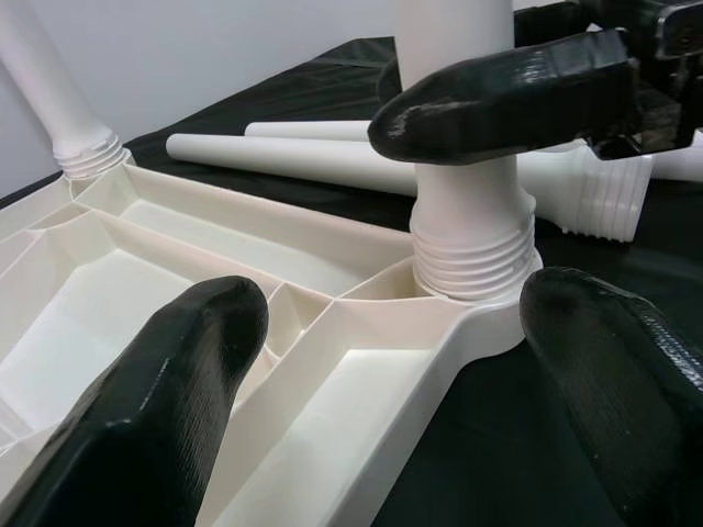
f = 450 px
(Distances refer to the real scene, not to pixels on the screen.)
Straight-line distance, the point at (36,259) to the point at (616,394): 12 inches.
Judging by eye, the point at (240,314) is 4 inches from the camera.
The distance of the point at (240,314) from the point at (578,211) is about 7 inches.
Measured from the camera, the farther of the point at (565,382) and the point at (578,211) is the point at (578,211).
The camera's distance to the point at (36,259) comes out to 10 inches.
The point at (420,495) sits 6 inches from the camera.
